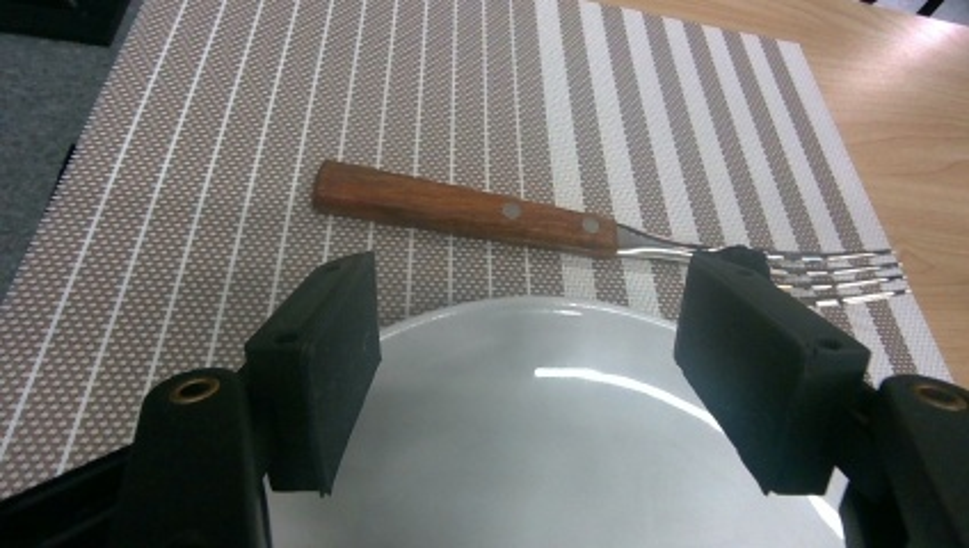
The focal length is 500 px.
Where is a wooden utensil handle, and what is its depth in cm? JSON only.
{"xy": [364, 192], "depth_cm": 15.3}
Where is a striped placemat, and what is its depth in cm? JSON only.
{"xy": [634, 117], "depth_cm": 20.9}
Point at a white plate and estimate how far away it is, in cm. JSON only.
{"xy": [535, 439], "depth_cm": 13.7}
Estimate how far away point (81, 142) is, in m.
0.15
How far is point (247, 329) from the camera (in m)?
0.14
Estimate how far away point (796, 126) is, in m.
0.23
